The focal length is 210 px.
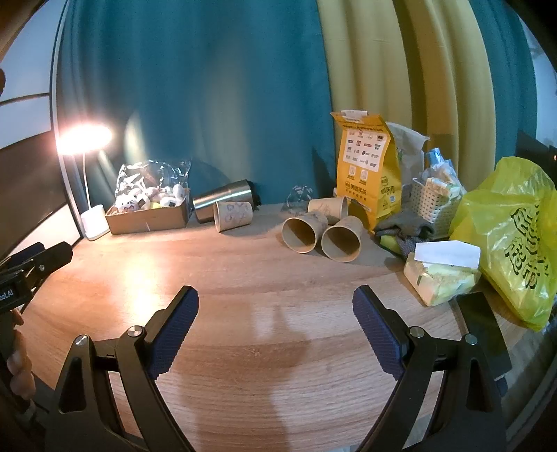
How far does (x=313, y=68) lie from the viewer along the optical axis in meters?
0.458

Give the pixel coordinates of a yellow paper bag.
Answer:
(367, 167)

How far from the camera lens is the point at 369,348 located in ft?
0.725

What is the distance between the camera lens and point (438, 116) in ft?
1.413

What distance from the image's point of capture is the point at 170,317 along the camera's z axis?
7.9 centimetres

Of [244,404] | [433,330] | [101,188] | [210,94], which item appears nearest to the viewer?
[244,404]

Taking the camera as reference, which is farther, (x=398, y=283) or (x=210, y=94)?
(x=210, y=94)

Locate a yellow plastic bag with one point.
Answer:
(512, 236)

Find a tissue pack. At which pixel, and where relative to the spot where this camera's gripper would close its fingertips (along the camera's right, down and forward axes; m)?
(442, 275), offset (0.243, 0.033, 0.113)

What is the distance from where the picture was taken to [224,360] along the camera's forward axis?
0.728ft

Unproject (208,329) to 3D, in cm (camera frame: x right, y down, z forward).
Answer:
(-9.7, 14.1, 26.5)

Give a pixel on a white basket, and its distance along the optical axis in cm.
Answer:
(432,198), 35.4 cm

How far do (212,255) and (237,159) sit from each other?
0.961 feet

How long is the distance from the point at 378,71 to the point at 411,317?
598 millimetres

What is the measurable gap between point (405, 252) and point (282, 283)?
23.1 cm

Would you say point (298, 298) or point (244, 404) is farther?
point (298, 298)

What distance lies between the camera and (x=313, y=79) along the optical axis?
1.566ft

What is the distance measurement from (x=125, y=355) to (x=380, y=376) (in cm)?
25.3

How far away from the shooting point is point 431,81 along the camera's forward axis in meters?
0.385

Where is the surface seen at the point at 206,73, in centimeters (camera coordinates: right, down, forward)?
(-18.4, -40.5, 43.1)

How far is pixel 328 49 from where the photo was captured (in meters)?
0.426
